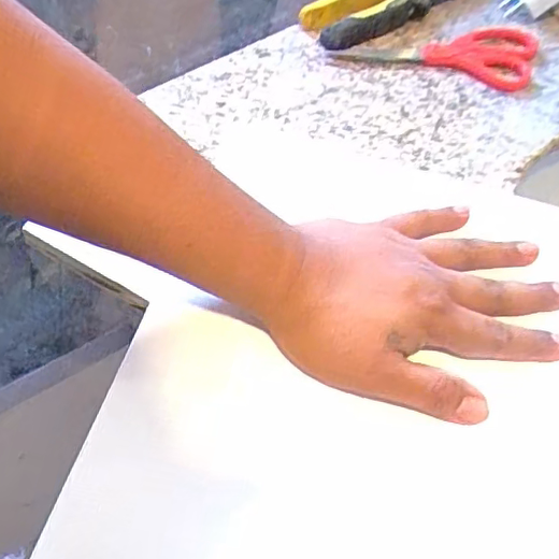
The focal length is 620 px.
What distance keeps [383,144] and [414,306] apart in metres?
0.214

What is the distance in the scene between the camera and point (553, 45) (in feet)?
1.935

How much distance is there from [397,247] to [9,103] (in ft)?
0.672

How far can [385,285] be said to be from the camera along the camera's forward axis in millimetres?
320

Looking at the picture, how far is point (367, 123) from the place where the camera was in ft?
1.670

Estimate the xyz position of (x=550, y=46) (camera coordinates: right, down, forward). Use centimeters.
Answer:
(23.6, -20.4, 58.8)

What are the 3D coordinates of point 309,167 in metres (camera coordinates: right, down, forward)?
(0.021, -0.085, 0.481)

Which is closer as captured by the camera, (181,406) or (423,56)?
(181,406)

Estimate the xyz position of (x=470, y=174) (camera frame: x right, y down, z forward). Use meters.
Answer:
(0.142, -0.078, 0.492)

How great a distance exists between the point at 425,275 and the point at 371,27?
1.036ft

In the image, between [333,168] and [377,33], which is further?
[377,33]

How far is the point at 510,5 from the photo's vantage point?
59.9cm

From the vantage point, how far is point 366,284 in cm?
31.8

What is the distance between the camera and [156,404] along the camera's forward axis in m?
0.317

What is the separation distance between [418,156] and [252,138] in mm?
129

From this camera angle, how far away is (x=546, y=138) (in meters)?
0.521

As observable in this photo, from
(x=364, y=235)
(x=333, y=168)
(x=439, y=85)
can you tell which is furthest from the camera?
(x=439, y=85)

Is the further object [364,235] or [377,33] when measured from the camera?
[377,33]

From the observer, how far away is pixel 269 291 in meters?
0.300

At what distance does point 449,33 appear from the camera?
0.589m

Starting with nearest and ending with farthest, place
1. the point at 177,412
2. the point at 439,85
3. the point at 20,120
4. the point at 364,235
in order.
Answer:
1. the point at 20,120
2. the point at 177,412
3. the point at 364,235
4. the point at 439,85

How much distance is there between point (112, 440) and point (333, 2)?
43.4 cm

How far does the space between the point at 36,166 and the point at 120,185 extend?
0.037 meters
